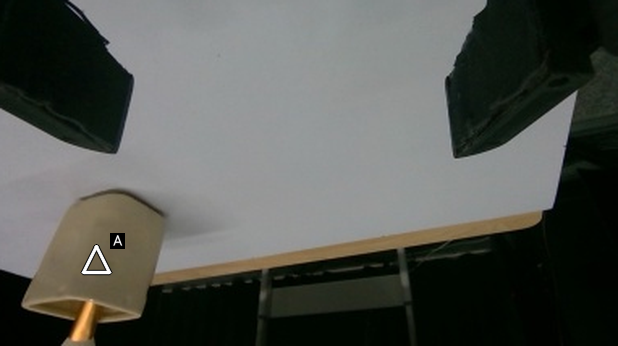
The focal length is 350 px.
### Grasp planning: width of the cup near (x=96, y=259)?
I'd say 0.101 m.

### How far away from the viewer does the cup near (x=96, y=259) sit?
Around 0.321 m.

